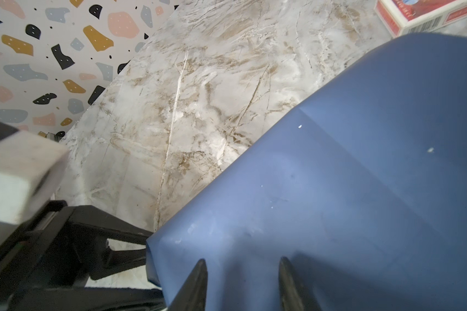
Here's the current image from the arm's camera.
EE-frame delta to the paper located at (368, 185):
2.5 in to the right, 1.5 in up and 0.5 in forward.
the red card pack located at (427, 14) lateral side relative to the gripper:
Right.
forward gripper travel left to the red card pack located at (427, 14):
5.7 in.
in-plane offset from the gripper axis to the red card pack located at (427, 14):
6.7 in to the right and 4.9 in up.
